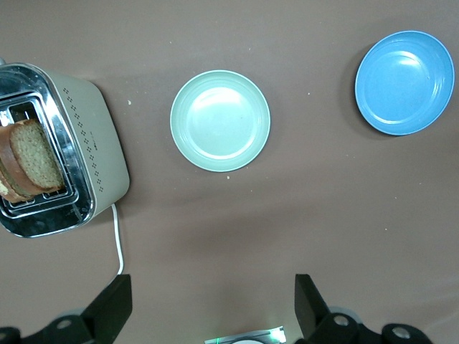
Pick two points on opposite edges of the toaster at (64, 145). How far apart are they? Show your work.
True size ~ 24.2 cm
Edges: (64, 75), (64, 230)
Apparent size = 230 - 75 = 155 px
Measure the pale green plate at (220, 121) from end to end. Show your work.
True size ~ 19.8 cm
Edges: (197, 75), (242, 165)
Apparent size = sqrt((242 - 197)**2 + (165 - 75)**2) = 101 px
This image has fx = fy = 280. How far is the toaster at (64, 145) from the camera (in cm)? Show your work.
Depth = focal length * true size / apparent size = 280 * 24.2 / 155 = 43.7 cm
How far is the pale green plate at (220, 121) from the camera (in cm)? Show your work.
Depth = focal length * true size / apparent size = 280 * 19.8 / 101 = 54.9 cm
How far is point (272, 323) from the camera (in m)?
0.669
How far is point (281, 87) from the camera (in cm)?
56.3
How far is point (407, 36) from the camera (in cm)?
53.9
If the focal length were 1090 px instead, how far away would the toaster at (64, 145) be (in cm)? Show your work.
Depth = focal length * true size / apparent size = 1090 * 24.2 / 155 = 170.2 cm
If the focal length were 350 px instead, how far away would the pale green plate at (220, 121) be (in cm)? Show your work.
Depth = focal length * true size / apparent size = 350 * 19.8 / 101 = 68.6 cm
